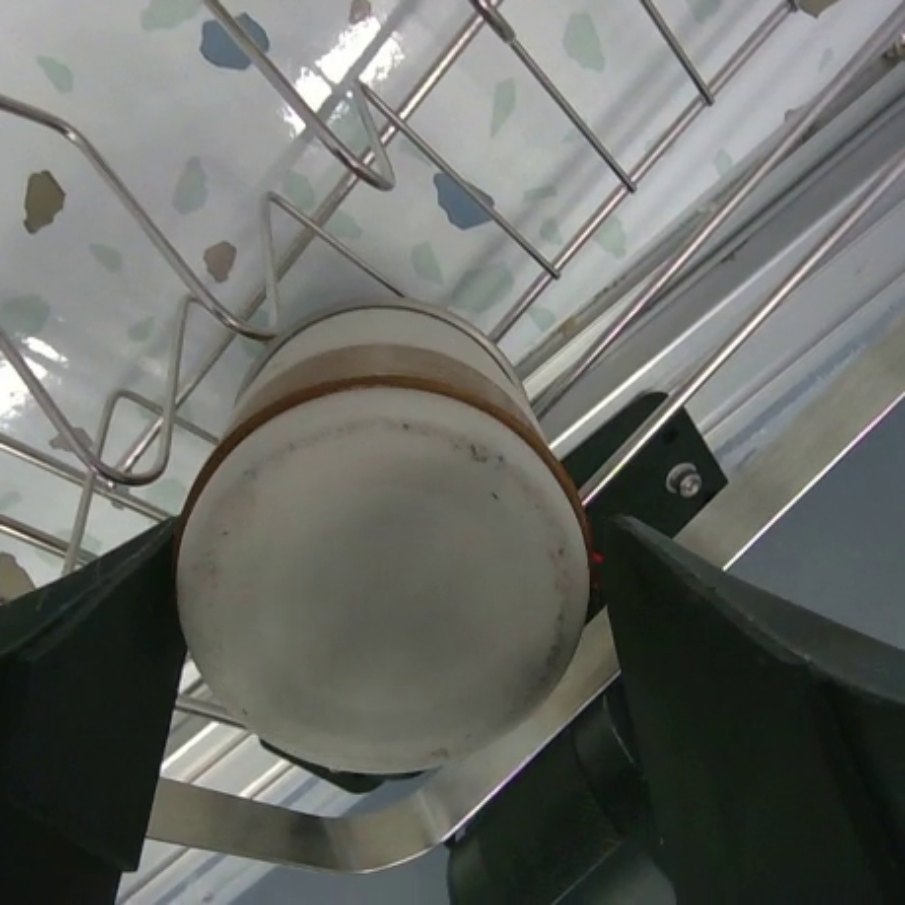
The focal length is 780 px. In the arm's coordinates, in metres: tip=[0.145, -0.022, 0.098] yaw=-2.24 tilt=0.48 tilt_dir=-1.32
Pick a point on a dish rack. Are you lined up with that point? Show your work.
Dish rack: at (521, 144)
Where the gripper would land: (307, 357)
Error right in the image: about 0.064 m
Error up in the image: about 0.057 m
Image right, in the arm's axes = (cos(yaw), sin(yaw)) = (cos(-2.24), sin(-2.24)) = (-0.620, -0.784)
Image up, in the arm's axes = (-sin(yaw), cos(yaw)) = (0.784, -0.620)
Move = error right * image right + error up * image up = 0.064 * (-0.620, -0.784) + 0.057 * (0.784, -0.620) = (0.005, -0.086) m
Target = tip + move = (0.145, -0.022) + (0.005, -0.086) = (0.150, -0.108) m
Distance to move = sqrt(0.005^2 + (-0.086)^2) = 0.086 m
Lined up (within 0.02 m)? 0.086 >= 0.02, so no
